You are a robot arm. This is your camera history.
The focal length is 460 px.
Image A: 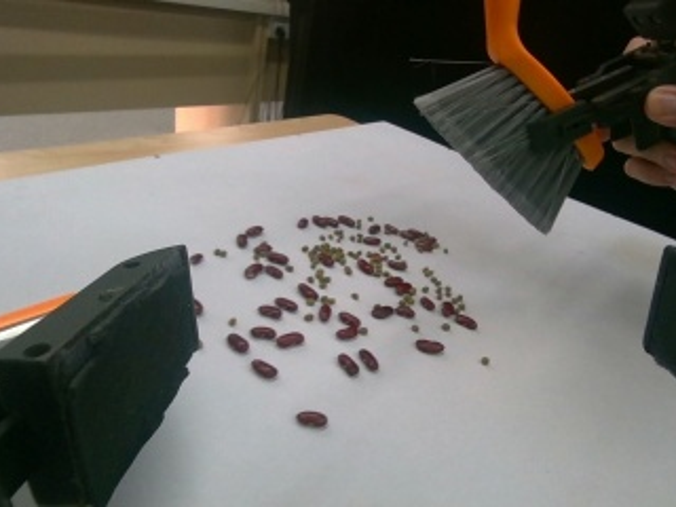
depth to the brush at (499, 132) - 301 millimetres.
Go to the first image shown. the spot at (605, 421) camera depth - 259 millimetres.
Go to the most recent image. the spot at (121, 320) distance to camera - 71 millimetres.
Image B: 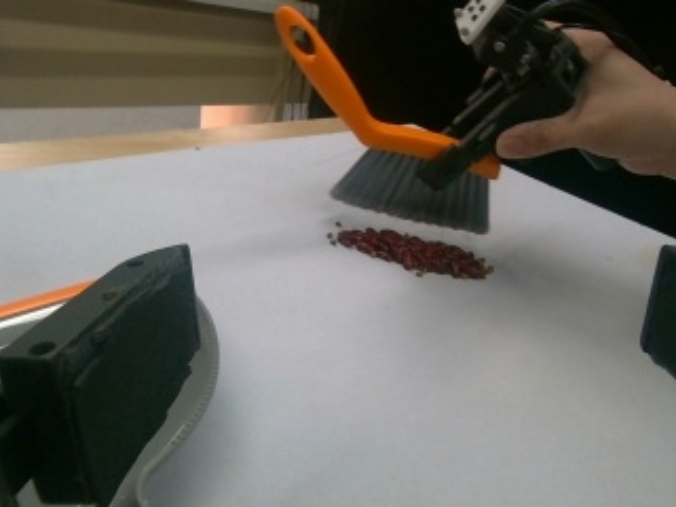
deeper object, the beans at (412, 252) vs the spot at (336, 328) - The beans at (412, 252).
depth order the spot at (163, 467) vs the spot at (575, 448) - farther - The spot at (575, 448).
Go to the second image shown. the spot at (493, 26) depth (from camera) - 282 millimetres.
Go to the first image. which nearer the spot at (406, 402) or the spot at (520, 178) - The spot at (406, 402).
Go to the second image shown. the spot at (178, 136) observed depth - 545 millimetres.
